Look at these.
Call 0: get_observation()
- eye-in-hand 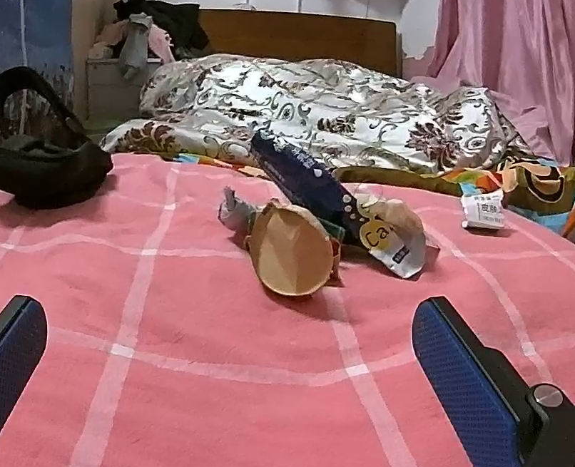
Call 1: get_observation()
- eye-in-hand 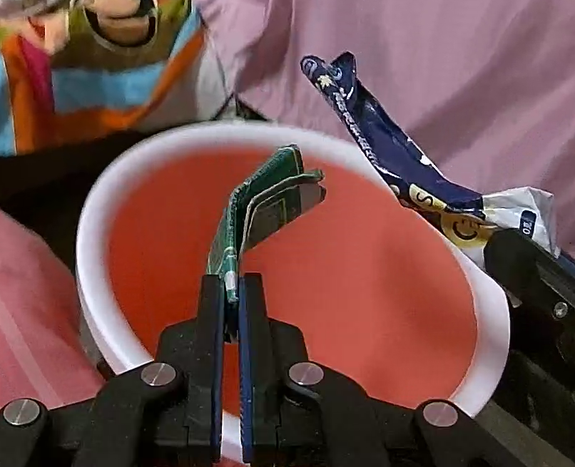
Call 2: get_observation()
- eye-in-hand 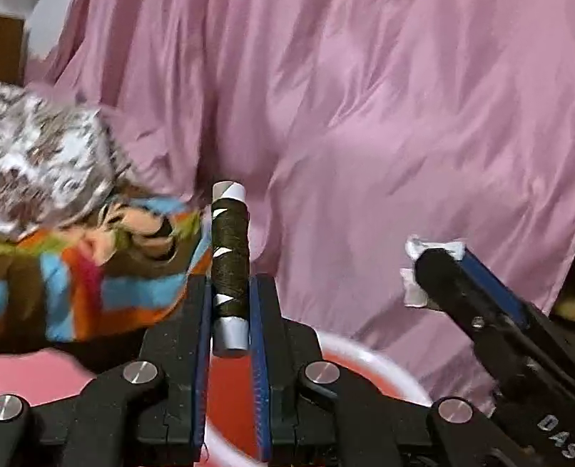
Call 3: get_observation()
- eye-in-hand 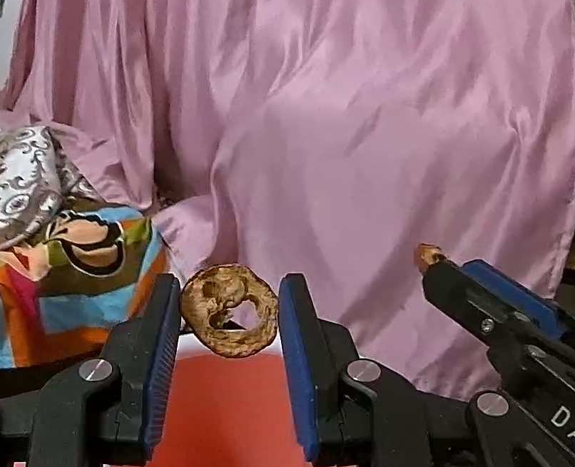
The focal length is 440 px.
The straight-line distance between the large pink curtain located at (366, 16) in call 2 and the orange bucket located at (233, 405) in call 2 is 77 cm.
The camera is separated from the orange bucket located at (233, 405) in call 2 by 51 cm.
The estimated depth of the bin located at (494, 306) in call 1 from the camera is 27 cm.
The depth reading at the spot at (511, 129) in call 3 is 46 cm.
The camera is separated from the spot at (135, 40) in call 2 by 148 cm.
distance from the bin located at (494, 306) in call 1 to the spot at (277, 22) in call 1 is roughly 47 cm
